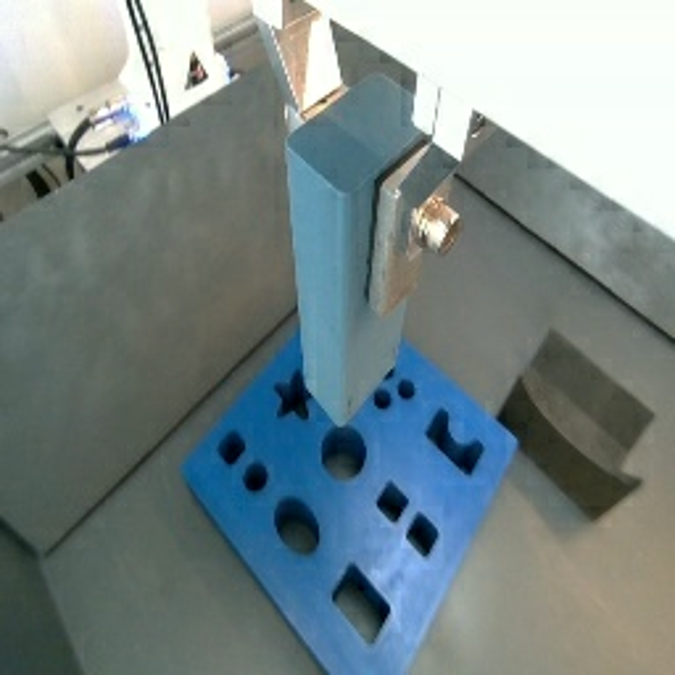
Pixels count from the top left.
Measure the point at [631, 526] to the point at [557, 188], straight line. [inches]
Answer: 13.2 in
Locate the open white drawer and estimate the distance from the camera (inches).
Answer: I can't find the open white drawer in this picture.
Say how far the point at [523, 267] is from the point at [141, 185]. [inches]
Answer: 18.7 in
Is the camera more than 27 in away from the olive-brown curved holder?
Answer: no
